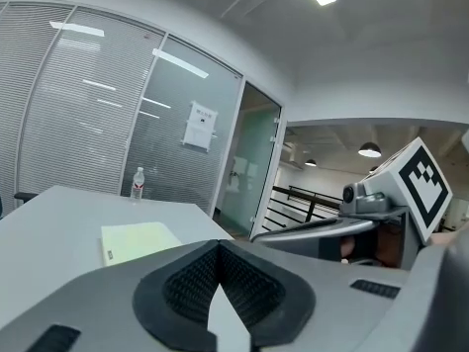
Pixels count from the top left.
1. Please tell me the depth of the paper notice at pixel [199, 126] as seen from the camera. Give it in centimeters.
Approximately 158.2 cm.
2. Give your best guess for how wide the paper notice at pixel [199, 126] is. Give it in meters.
Approximately 0.312 m.
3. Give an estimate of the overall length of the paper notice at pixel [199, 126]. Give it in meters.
Approximately 0.446 m.
